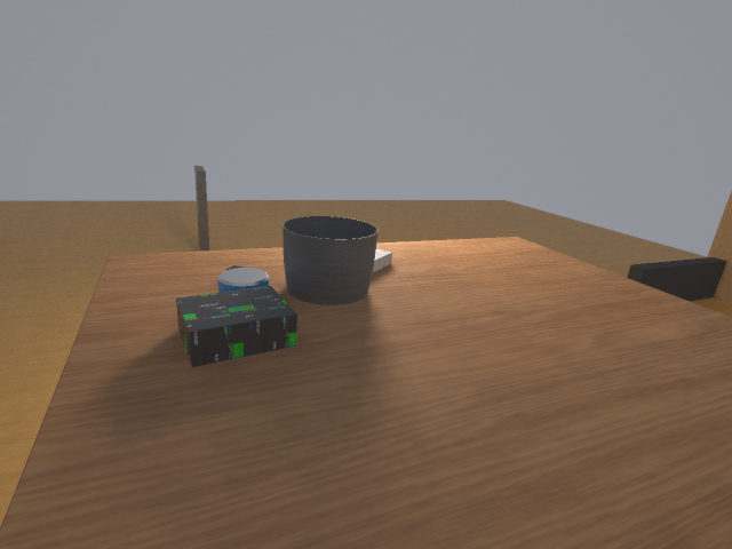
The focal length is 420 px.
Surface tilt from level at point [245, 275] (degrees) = 0
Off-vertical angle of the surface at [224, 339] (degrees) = 0
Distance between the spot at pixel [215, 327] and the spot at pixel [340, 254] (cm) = 24
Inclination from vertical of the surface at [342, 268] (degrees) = 3
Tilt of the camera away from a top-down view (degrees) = 70
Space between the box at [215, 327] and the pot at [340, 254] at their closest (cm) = 7
